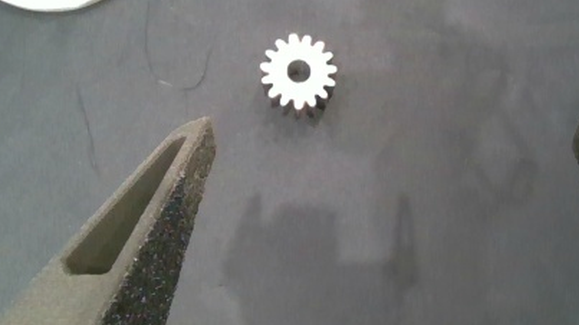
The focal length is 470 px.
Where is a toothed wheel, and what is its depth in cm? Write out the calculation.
Location: (298, 81)
Edges: (282, 107), (312, 41)
Apparent span = √((312 − 282)² + (107 − 41)²) = 72 px
True span ≈ 4.7 cm
Distance = focal length × true span / apparent span = 470 × 4.7 / 72 = 30.7 cm
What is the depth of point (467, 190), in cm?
33.7
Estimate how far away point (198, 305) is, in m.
0.31
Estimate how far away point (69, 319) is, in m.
0.07
